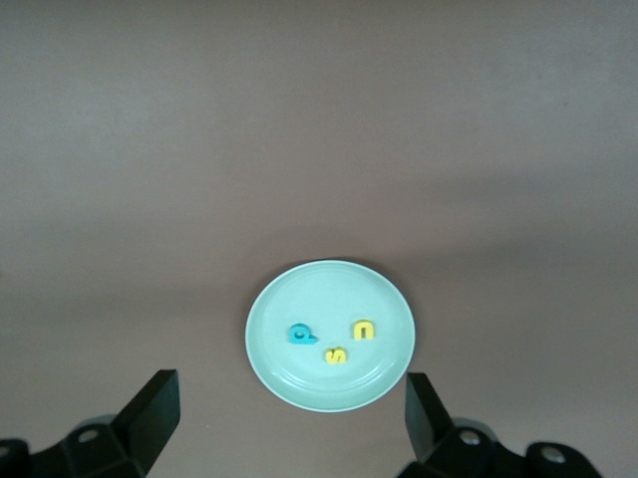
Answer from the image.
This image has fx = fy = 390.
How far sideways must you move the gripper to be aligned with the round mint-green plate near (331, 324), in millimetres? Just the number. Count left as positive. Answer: -26
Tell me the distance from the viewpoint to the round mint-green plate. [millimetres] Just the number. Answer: 468
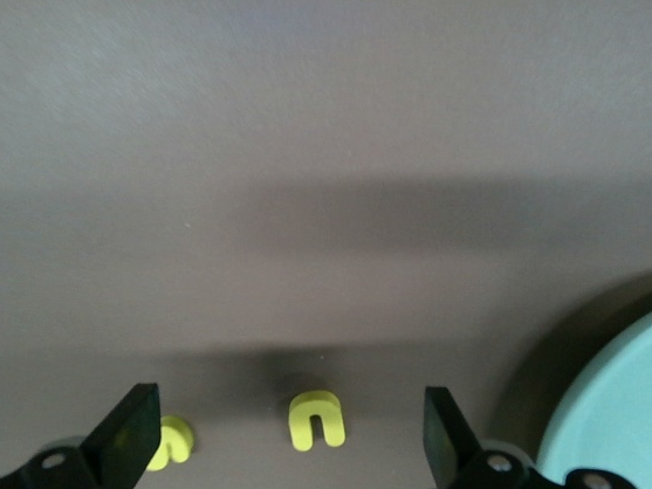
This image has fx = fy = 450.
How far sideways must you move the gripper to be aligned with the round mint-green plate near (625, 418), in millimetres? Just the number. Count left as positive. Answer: -144
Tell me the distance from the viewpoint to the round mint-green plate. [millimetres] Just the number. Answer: 199
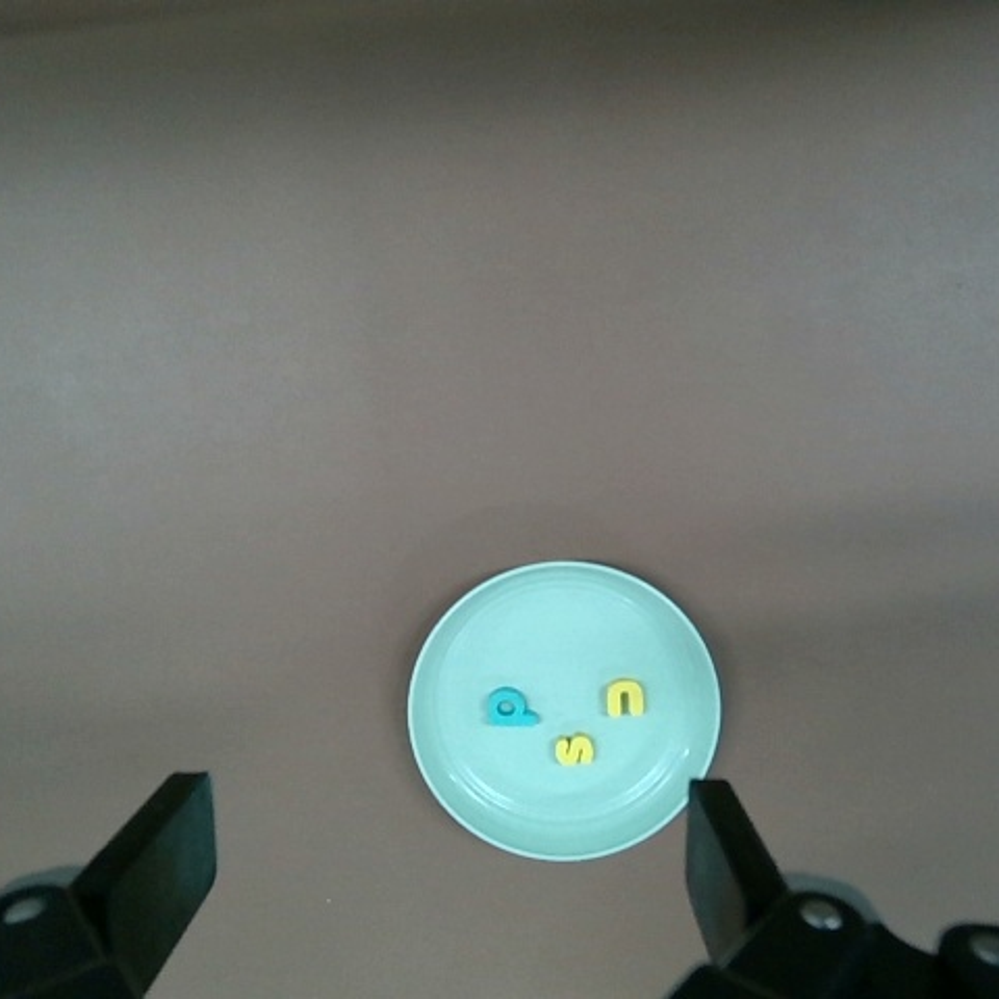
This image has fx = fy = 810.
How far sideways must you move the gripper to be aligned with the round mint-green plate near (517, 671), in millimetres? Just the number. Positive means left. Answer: -18
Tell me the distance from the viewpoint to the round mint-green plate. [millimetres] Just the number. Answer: 527
